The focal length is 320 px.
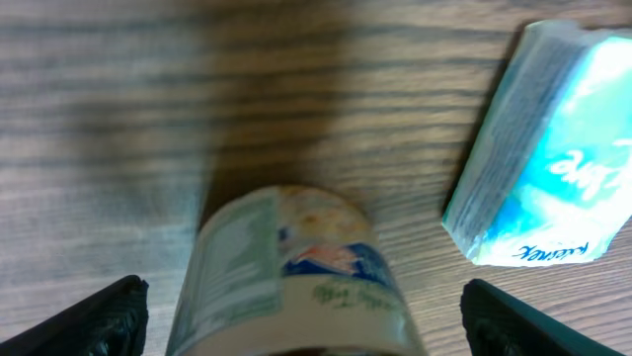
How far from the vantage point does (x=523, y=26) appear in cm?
9.5

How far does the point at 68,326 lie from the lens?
6.5cm

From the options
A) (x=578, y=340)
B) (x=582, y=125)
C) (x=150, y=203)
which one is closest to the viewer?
(x=578, y=340)

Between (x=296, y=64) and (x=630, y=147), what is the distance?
0.09m

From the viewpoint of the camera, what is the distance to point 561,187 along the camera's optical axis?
3.62 inches

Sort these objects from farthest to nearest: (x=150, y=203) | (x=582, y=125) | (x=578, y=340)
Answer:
(x=150, y=203) → (x=582, y=125) → (x=578, y=340)

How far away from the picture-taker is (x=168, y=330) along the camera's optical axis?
0.450ft

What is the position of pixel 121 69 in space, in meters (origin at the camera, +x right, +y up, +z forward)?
(-0.050, 0.028, 0.084)

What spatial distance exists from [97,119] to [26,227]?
48 millimetres

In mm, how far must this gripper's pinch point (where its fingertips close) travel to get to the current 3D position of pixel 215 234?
34

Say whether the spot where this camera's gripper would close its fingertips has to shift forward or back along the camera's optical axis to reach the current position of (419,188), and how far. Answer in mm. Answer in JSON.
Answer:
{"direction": "forward", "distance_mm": 25}

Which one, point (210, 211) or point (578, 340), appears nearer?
point (578, 340)

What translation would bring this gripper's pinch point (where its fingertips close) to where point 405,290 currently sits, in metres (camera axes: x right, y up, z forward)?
(0.043, -0.018, 0.054)

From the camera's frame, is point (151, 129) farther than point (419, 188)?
No

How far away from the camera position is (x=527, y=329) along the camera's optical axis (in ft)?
0.22

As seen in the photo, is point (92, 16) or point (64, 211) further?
point (64, 211)

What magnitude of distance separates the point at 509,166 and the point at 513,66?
3.0cm

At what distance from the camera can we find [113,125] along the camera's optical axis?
3.56 inches

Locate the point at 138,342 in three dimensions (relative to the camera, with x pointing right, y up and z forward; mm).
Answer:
(-50, -48, 91)

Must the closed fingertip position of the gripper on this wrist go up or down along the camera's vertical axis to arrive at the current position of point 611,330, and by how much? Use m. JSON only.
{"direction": "down", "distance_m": 0.063}

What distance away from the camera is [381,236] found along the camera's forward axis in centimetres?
12.9

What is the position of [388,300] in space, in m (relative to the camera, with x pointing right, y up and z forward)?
(0.018, -0.029, 0.075)

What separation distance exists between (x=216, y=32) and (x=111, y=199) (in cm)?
6.3

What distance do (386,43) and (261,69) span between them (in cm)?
3.6

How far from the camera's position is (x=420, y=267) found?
14.2cm

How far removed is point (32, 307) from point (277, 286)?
113 millimetres

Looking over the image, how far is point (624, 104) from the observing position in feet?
0.26
